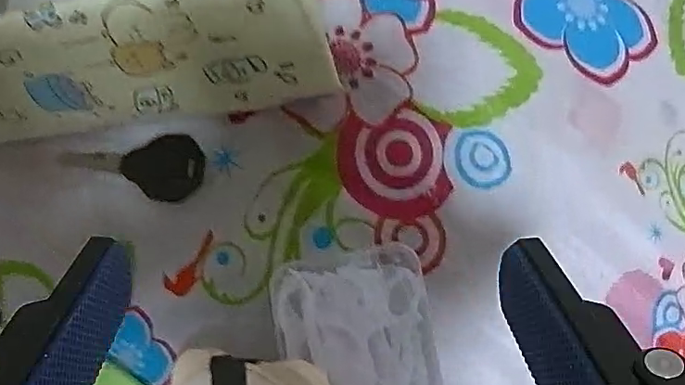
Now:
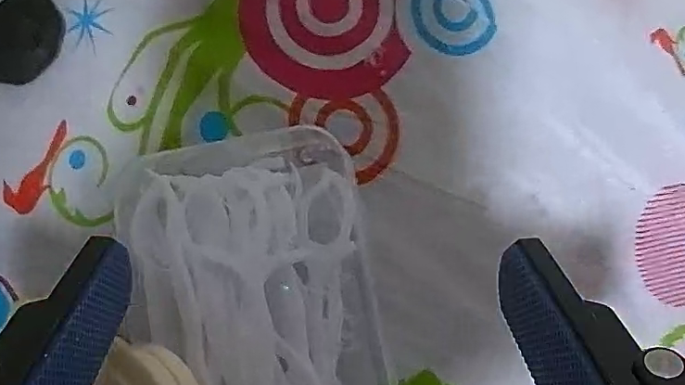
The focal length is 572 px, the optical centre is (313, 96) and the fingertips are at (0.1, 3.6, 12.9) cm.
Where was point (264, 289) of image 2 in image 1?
[368, 344]
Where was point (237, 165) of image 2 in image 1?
[342, 265]
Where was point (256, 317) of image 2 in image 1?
[363, 362]
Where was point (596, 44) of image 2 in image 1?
[581, 177]
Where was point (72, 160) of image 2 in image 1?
[219, 258]
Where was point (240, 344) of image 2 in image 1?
[352, 380]
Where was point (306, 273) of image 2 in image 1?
[389, 334]
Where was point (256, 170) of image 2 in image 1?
[355, 268]
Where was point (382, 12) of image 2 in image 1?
[435, 159]
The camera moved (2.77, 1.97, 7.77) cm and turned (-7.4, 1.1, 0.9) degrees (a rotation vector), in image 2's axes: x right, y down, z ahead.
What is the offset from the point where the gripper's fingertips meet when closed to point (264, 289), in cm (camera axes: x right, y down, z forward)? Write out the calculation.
Match in image 1: (368, 344)
Lens distortion: too large to triangulate
Estimated depth ≈ 12.5 cm
Right of the camera ≈ -1.1 cm
Down from the camera ≈ 4.4 cm
Offset = (right, down, depth) - fingertips = (-1.1, 4.4, 12.5) - (0.1, 3.6, 12.9) = (-1.2, 0.8, -0.4) cm
Between the fingers? yes
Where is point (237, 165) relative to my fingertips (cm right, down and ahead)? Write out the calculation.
Match in image 1: (342, 265)
Lens distortion: small
Without the rotation = (342, 265) rotated by (7.4, -1.1, -0.9) degrees = (332, 187)
Shift in x = 332 - 237 = 95 px
Pixels from centre = 332 - 313 = 19 px
Depth = (focal length · move right - pixels from centre · move ahead) / shift = (572 · 2.77 - 19 · 7.77) / 95 = (1584.44 - 147.63) / 95 = 1436.81 / 95 = 15.1 cm
Right of the camera = (x - centre x) · depth / focal length = (237 - 313) · 15.1 / 572 = -2.0 cm
Down from the camera = (y - centre y) · depth / focal length = (165 - 96) · 15.1 / 572 = 1.8 cm
Offset = (right, down, depth) - fingertips = (-2.0, 1.8, 15.1) - (0.1, 3.6, 12.9) = (-2.1, -1.8, 2.2) cm
Between the fingers? no
